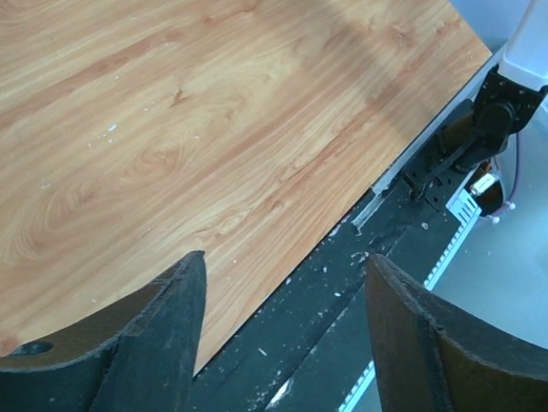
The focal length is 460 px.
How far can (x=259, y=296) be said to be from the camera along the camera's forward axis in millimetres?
424

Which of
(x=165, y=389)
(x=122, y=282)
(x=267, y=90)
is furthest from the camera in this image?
(x=267, y=90)

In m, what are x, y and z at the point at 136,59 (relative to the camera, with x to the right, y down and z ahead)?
(-0.135, -0.144, 0.450)

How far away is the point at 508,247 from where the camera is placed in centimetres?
58.6

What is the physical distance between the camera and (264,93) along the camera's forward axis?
0.504 m

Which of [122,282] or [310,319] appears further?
[310,319]

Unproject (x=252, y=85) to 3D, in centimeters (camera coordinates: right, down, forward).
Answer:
(-2.3, -13.2, 50.0)

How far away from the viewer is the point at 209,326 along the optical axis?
39.6 centimetres

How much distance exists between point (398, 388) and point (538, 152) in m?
0.705

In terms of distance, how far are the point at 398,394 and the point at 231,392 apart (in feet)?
1.017

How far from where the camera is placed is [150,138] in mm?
431

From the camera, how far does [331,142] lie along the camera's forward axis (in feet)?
1.712

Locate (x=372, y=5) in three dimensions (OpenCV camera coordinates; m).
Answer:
(0.140, -0.282, 0.634)

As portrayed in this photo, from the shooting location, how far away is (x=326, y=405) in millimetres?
411

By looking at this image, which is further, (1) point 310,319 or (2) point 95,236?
(1) point 310,319

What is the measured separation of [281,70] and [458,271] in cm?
31.6

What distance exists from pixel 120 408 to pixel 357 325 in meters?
0.402

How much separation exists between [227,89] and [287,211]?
145 mm

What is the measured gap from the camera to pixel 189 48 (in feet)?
1.578

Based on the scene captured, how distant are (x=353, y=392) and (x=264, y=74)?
0.347 meters

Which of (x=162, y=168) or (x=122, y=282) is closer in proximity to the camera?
(x=122, y=282)

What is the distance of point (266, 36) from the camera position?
20.94 inches

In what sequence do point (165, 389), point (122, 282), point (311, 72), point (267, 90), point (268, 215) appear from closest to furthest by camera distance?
point (165, 389)
point (122, 282)
point (268, 215)
point (267, 90)
point (311, 72)
